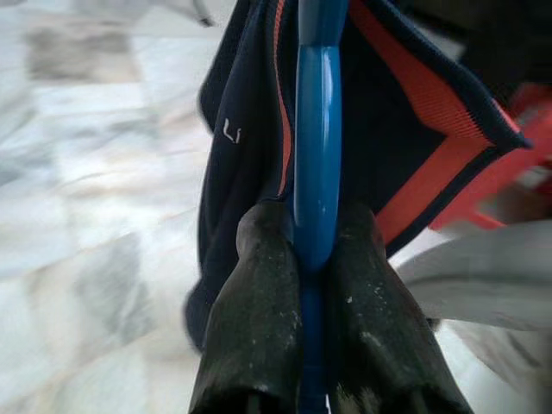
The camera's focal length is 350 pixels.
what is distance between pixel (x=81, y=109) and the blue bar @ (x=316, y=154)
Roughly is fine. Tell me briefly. Somewhere around 42 inches.
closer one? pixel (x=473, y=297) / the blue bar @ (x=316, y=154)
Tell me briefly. The blue bar @ (x=316, y=154) is nearer the lens.
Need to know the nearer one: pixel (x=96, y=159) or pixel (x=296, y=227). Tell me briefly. Pixel (x=296, y=227) is in front.
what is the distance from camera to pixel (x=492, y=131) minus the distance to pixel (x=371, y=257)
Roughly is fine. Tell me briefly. by 1 inch
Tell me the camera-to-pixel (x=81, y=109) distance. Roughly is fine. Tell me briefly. Estimated at 38 inches.
